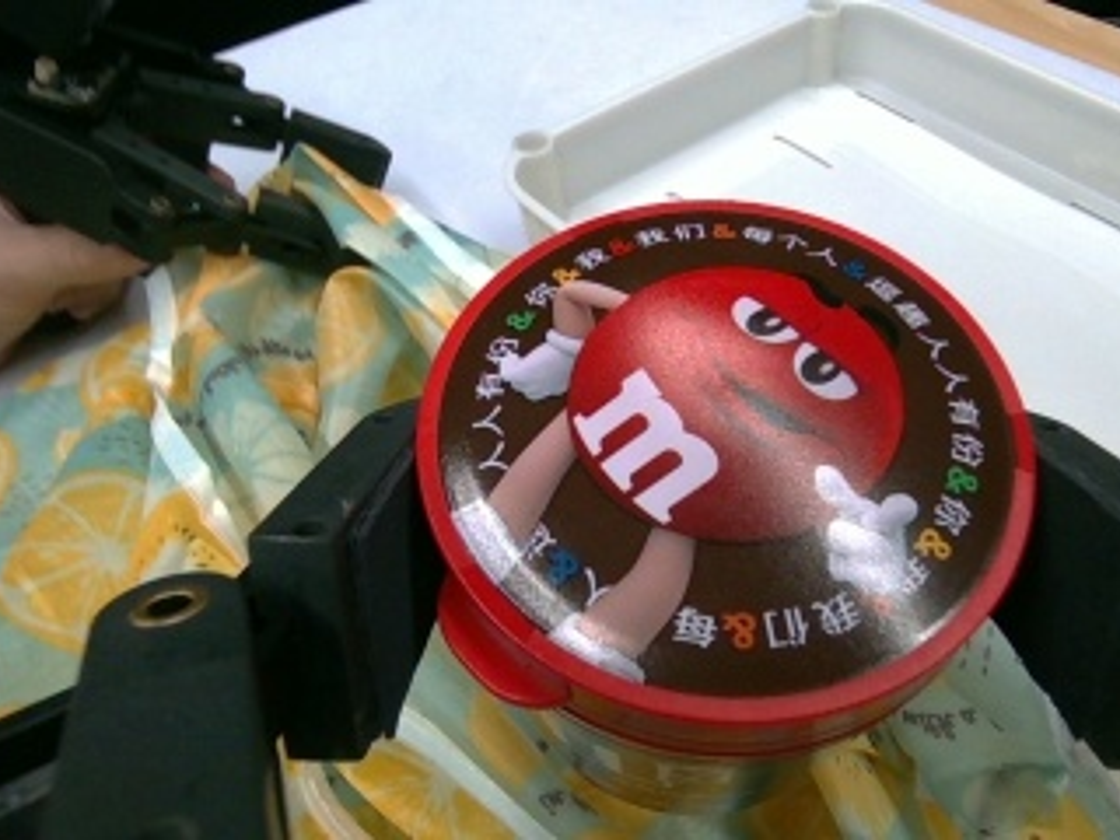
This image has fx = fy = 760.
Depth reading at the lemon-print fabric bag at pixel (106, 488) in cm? 18.6 cm
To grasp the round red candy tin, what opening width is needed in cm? 6.5 cm
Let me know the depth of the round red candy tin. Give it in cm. 8.2 cm
